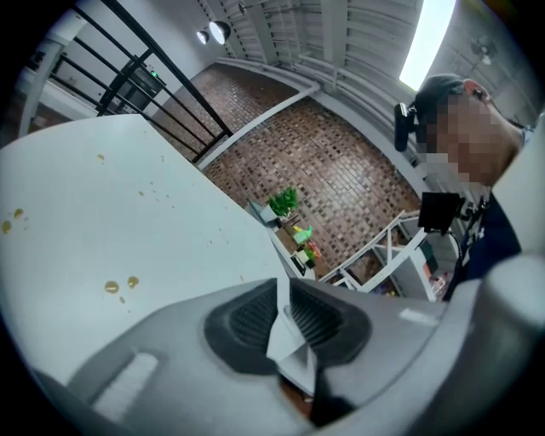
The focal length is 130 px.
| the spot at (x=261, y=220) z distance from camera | 0.83 m |
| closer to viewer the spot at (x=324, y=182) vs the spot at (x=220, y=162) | the spot at (x=324, y=182) |
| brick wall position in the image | (x=341, y=169) |
